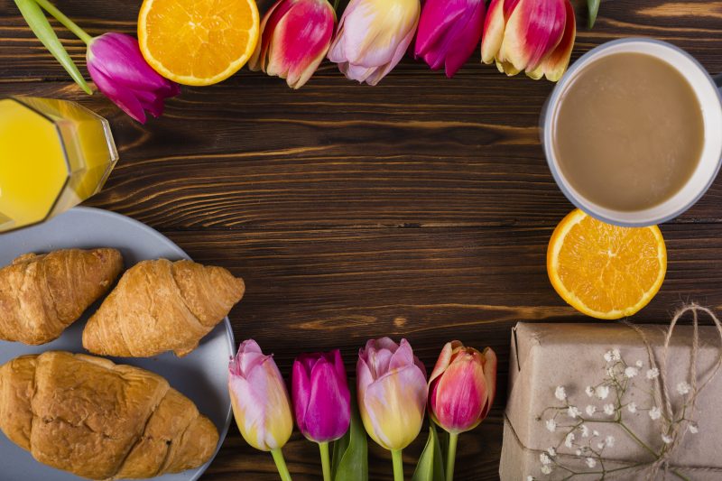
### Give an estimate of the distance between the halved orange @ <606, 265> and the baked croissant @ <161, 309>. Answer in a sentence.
distance from the halved orange @ <606, 265> to the baked croissant @ <161, 309> is roughly 10.5 inches

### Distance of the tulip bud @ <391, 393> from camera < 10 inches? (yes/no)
No.

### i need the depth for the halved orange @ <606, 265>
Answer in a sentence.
Seen from the camera, the halved orange @ <606, 265> lies at a depth of 23.3 inches.

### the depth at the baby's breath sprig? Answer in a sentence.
The camera is separated from the baby's breath sprig by 22.6 inches.

